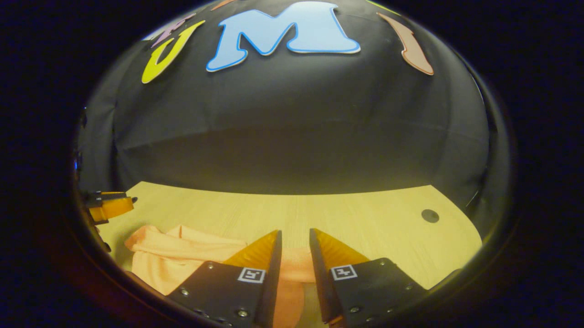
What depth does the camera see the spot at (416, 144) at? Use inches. 10.4in
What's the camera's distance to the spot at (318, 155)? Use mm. 295mm
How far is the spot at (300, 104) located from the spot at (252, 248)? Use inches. 10.3in
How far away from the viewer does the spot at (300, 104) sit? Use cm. 24.9cm
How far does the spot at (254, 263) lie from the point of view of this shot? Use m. 0.078m
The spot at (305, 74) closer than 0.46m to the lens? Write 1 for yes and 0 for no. 1
